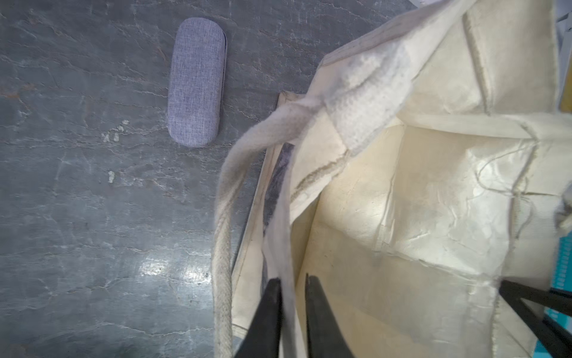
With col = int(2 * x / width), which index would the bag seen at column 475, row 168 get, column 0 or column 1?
column 1

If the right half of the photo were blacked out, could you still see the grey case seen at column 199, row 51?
yes

